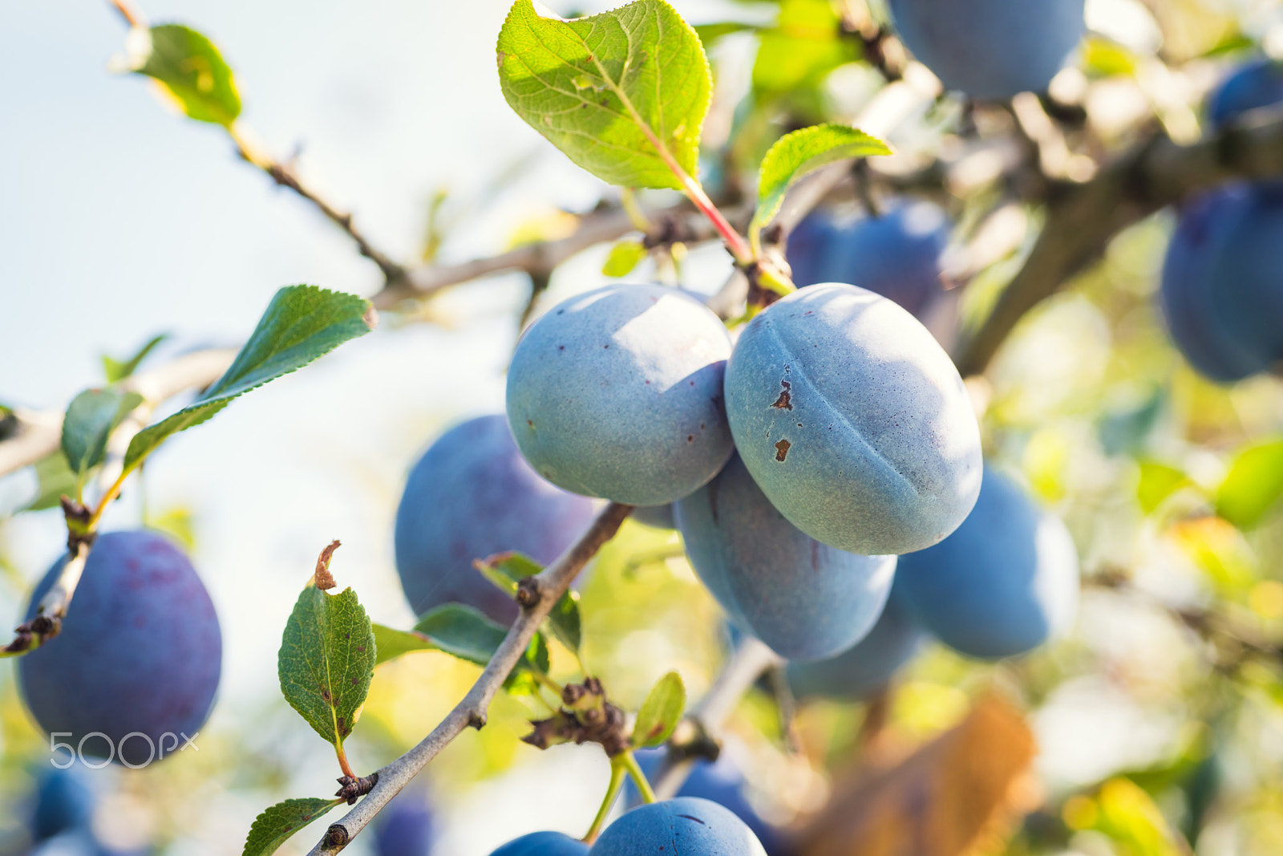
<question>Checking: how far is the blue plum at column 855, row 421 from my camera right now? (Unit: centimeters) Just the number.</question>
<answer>17</answer>
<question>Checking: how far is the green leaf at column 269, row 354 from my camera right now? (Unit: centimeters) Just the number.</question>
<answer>21</answer>
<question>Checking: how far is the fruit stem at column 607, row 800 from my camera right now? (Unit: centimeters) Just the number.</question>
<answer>21</answer>
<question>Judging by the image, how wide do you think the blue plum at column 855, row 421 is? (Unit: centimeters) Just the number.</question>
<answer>4</answer>
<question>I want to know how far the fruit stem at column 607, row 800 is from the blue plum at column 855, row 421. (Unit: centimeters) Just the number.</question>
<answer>8</answer>
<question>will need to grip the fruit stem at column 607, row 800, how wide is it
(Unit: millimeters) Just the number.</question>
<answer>2</answer>
